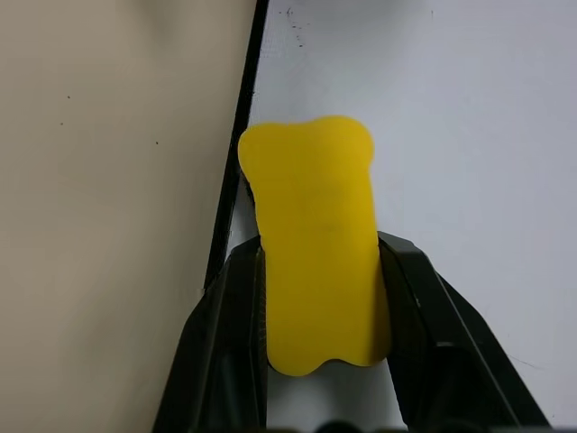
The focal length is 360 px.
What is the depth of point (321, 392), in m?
0.090
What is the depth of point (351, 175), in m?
0.091
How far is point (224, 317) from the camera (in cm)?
6.6
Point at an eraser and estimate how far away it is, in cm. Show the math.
Pixel: (311, 207)
Endpoints: (302, 123), (336, 359)
Apparent span = sqrt((336 - 302)^2 + (359 - 123)^2) = 238 px
Actual span ≈ 6.0 cm
Depth = focal length * actual span / apparent span = 360 * 6.0 / 238 = 9.1 cm
